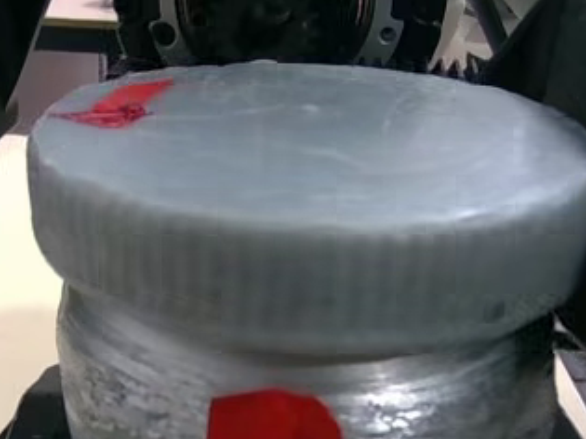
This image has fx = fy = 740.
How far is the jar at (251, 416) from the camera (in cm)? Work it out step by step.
Actual size ≈ 4.2 cm
Edge pixels: (69, 416), (553, 416)
Size in the image = 553 - 69 = 484 px
Depth = focal length × actual size / size in the image = 740 × 4.2 / 484 = 6.4 cm
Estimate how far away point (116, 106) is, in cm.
6.6
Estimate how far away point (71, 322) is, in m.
0.062
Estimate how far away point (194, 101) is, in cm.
6.7
